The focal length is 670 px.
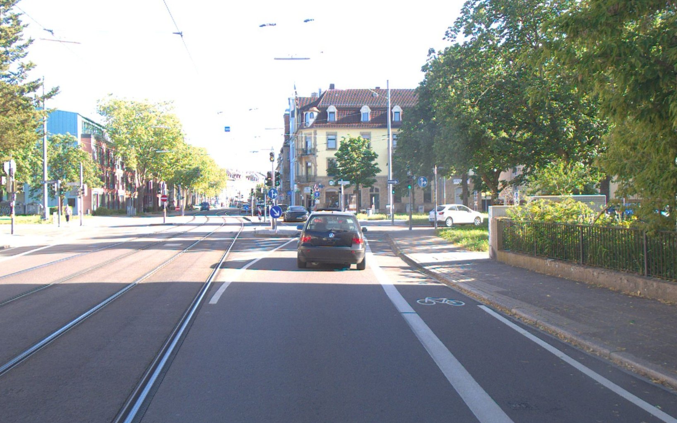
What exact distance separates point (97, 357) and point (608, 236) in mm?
9269

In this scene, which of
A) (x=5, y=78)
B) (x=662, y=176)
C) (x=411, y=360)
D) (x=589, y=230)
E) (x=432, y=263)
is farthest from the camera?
(x=5, y=78)

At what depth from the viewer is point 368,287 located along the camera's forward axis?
13.0 meters

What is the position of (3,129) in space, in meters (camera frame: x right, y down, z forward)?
(-17.04, -3.97, 33.60)

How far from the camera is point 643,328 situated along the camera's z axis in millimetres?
8310

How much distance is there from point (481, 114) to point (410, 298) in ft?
48.5

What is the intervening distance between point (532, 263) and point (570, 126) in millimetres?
9161

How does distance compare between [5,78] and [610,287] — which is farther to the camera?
[5,78]

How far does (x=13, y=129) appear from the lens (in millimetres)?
32904

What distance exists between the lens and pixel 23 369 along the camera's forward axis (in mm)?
6345

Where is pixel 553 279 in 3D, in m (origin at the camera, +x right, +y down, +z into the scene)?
(4.24, 1.29, 13.35)

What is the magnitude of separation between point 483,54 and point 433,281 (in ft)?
45.0

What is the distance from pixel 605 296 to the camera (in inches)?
431

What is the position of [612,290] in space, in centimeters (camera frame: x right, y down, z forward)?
(472, 129, 1167)

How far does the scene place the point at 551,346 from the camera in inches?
301

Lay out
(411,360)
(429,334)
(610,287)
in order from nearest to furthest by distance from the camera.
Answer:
(411,360)
(429,334)
(610,287)

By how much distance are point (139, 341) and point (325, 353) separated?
2149 mm

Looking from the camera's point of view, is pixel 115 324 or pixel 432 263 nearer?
pixel 115 324

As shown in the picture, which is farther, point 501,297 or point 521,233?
point 521,233

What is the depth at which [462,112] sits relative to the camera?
81.9 ft

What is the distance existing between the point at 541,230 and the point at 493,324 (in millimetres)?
6588

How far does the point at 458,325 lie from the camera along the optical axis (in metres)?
8.99

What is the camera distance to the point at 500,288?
12.3 m
